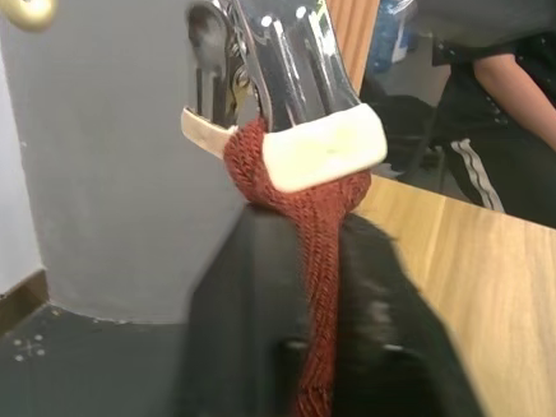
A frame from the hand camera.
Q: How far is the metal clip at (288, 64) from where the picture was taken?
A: 8.5 cm.
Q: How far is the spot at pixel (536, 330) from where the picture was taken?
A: 36.7 cm.
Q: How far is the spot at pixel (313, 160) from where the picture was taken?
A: 8.1 cm.
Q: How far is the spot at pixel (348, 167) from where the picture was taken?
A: 8.1 cm.
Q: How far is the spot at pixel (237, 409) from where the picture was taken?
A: 6.1 cm.
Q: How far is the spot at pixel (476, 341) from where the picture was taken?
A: 36.3 cm.
